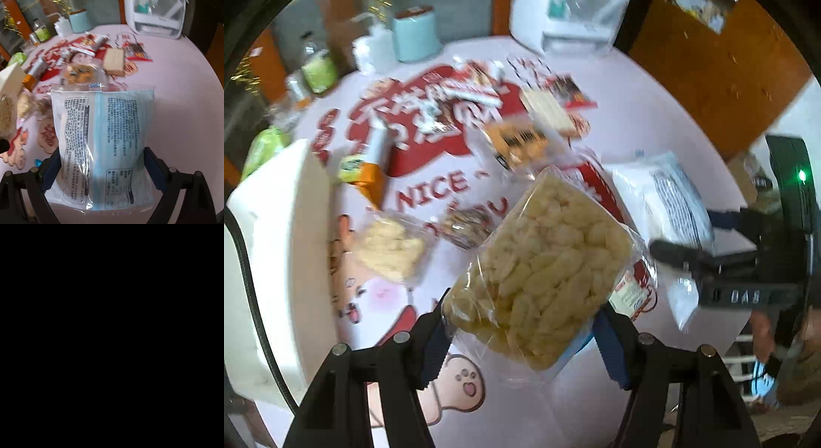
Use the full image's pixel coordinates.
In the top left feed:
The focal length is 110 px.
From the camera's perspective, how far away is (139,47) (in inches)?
11.56

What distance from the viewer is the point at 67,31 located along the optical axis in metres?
0.411

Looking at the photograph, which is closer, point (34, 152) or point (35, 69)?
point (34, 152)

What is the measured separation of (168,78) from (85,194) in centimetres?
30.9

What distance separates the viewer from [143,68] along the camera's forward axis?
0.899 ft

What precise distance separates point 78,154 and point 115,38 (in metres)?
0.448

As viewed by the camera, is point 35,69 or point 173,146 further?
point 35,69

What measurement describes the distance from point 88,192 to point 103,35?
446mm

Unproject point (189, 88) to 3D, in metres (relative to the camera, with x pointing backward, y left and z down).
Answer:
(-0.239, -0.224, -0.070)

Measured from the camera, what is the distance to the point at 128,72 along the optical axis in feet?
0.886

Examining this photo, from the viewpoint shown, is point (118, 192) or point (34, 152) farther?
point (34, 152)

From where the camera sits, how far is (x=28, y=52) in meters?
0.437

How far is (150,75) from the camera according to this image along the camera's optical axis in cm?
26.2

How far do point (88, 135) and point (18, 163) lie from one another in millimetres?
286

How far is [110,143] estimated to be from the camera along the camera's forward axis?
0.090 m

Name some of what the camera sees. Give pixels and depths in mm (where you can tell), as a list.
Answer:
- white appliance (156,17)
- light blue container (79,21)
- orange cookie pack (79,74): 231 mm
- tan wafer pack (114,61): 275 mm

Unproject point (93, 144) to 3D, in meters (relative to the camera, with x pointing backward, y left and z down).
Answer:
(-0.088, 0.016, 0.028)

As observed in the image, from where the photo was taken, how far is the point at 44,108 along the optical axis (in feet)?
0.709
